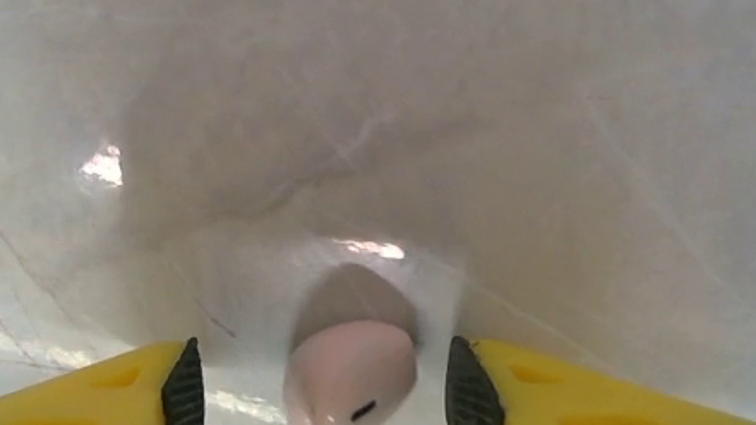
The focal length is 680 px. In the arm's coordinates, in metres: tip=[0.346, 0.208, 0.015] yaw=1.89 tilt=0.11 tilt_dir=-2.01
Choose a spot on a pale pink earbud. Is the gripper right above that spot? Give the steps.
Pale pink earbud: pixel (352, 372)
Where the gripper would land: (323, 376)
Gap right in the image ≈ 0.005 m
Gap up in the image ≈ 0.005 m
Image right, in the arm's axes = (cos(yaw), sin(yaw)) = (cos(1.89), sin(1.89)) = (-0.314, 0.949)
Image up, in the arm's axes = (-sin(yaw), cos(yaw)) = (-0.949, -0.314)
Move = gap right × image right + gap up × image up = 0.005 × (-0.314, 0.949) + 0.005 × (-0.949, -0.314) = (-0.006, 0.003) m
Target = tip + move = (0.346, 0.208) + (-0.006, 0.003) = (0.340, 0.211) m
Length of the move = √((-0.006)² + 0.003²) = 0.007 m
Lined up (within 0.02 m)? 0.007 < 0.02, so yes
